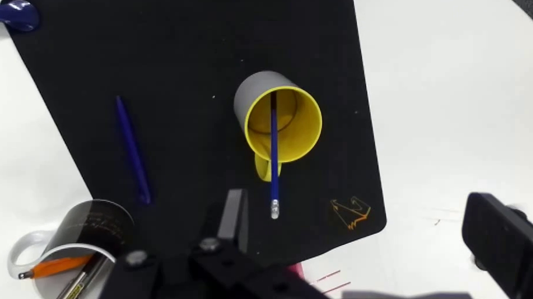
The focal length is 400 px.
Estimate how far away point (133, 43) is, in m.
0.438
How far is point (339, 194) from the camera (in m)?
0.565
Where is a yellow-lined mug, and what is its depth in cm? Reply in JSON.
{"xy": [298, 111], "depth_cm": 48.3}
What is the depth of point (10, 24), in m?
0.402
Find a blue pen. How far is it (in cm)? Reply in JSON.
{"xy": [127, 131], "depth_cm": 46.4}
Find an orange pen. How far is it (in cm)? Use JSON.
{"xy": [47, 268], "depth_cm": 40.5}
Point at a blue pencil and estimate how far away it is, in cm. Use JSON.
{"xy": [272, 130], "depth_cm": 43.2}
